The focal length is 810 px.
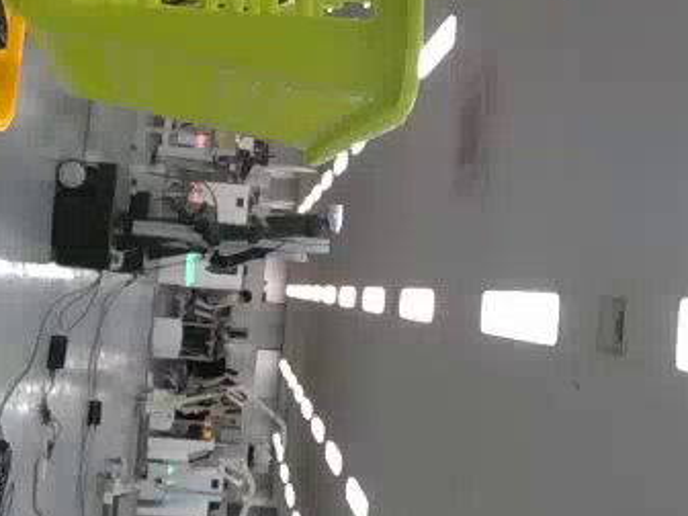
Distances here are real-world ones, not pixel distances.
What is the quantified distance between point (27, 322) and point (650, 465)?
2.962 meters

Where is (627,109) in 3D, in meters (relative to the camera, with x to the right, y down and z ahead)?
(1.284, -0.677, 3.666)

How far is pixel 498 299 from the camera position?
16.835 ft

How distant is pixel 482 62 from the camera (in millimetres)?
5895

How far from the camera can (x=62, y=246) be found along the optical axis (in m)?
4.351

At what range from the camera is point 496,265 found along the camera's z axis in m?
5.269

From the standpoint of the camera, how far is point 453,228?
249.10 inches

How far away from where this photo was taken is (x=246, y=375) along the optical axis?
9282 millimetres

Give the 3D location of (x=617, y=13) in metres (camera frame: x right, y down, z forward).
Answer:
(1.311, -1.181, 3.868)

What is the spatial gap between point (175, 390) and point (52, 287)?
4.716 meters

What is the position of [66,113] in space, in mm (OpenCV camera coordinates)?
(-1549, -810, 4454)

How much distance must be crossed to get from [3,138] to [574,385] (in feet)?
9.427

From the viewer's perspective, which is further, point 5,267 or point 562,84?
point 562,84

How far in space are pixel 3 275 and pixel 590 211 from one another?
2.770 m

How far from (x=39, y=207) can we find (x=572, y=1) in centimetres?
305.6

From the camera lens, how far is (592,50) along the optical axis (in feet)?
13.438

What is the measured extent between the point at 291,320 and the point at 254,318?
17.20 inches

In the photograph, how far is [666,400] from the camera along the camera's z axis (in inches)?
123.85

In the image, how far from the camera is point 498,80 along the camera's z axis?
5542 mm
